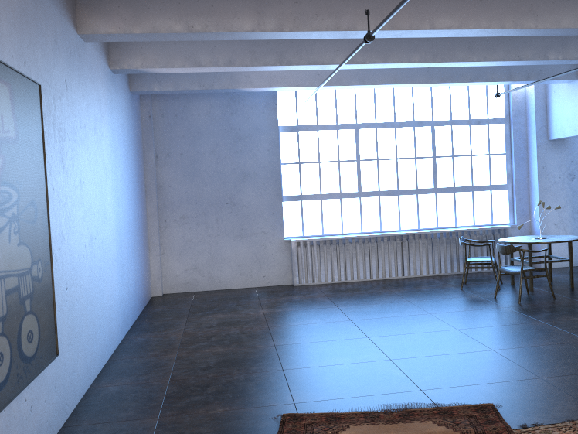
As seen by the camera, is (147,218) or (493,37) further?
(147,218)

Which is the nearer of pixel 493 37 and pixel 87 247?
pixel 87 247

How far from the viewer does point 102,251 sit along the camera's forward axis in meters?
7.81

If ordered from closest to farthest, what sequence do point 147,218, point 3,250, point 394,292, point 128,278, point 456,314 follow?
point 3,250 < point 456,314 < point 128,278 < point 394,292 < point 147,218

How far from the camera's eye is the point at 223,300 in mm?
11554

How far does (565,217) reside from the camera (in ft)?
42.9

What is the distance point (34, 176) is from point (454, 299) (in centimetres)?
692

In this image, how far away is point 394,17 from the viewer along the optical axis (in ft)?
24.3

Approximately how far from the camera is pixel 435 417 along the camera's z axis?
199 inches

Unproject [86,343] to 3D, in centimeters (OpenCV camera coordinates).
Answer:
(-193, 121, 672)

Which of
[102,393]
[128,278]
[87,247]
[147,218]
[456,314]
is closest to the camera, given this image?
[102,393]

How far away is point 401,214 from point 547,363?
7020 mm

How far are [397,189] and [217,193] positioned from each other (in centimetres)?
346

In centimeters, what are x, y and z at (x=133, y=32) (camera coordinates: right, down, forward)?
(-159, -190, 715)

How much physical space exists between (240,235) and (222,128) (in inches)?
79.0

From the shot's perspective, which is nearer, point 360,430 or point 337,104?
point 360,430

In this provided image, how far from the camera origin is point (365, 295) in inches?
440

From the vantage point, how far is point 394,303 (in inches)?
402

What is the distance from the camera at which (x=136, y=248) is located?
1073cm

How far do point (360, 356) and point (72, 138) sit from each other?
3592mm

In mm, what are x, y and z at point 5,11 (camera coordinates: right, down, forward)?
(-1887, -1370, 4704)

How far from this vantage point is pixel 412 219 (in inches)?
523

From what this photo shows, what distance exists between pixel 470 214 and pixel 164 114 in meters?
6.19
